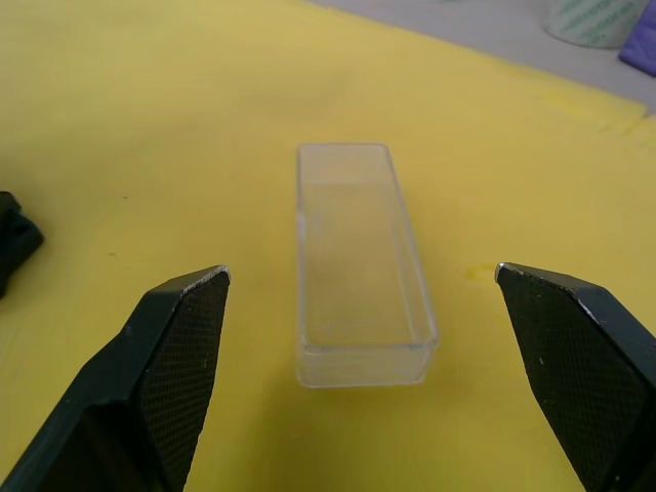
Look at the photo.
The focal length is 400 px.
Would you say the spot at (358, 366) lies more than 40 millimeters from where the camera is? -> Yes.
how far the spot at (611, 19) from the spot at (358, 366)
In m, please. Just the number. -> 0.38
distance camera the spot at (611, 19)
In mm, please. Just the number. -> 324
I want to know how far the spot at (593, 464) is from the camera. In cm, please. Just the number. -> 7
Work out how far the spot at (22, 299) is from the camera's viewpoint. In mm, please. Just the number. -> 125
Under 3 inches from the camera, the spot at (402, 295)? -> No.
